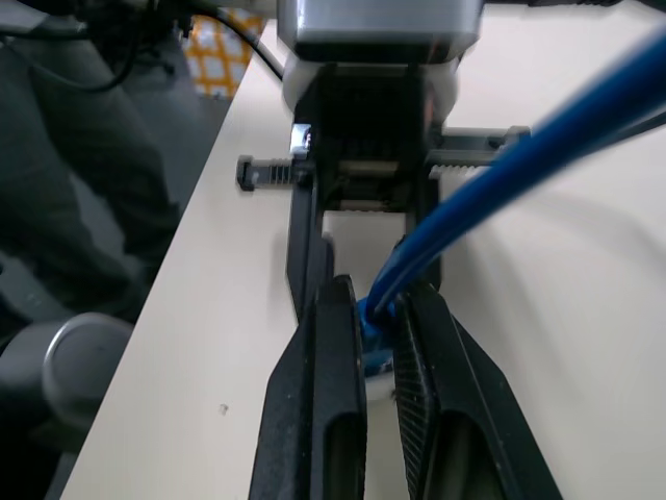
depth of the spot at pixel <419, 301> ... 7.7 centimetres
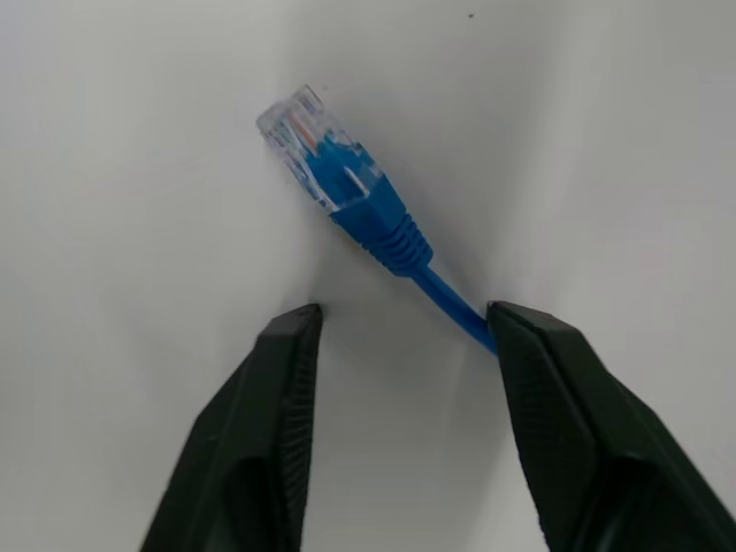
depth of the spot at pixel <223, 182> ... 9.0 centimetres
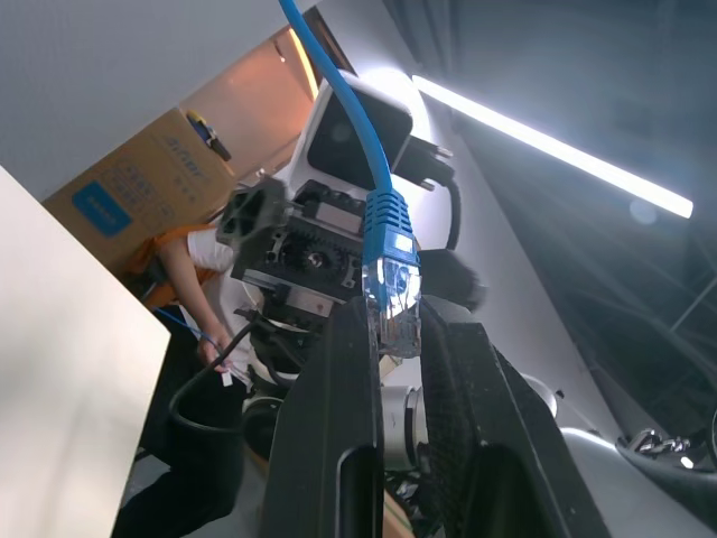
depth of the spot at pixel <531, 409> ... 6.4 centimetres
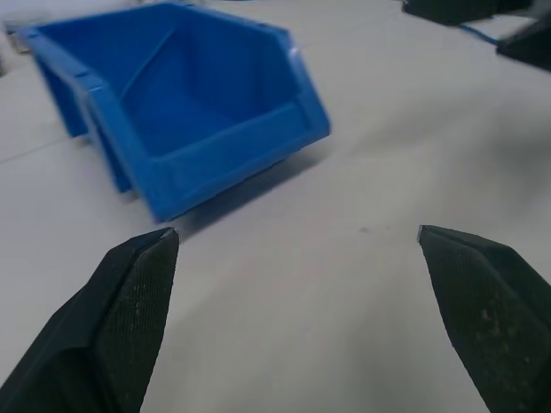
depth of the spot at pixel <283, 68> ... 20.6 centimetres
